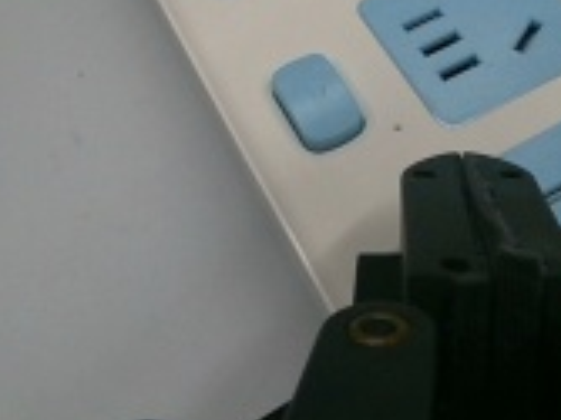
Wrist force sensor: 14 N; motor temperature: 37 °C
What's the camera depth reading for the power strip @ (488,75)? No need to be exact.
124 mm
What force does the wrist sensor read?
14 N
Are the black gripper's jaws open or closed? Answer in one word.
Closed
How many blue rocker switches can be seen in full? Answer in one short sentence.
There is one blue rocker switch in full view.
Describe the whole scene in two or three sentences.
A white power strip with light blue parts lies at an angle on a plain grey surface. A black gripper reaches in from the lower right and covers part of the strip.
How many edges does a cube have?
Twelve edges
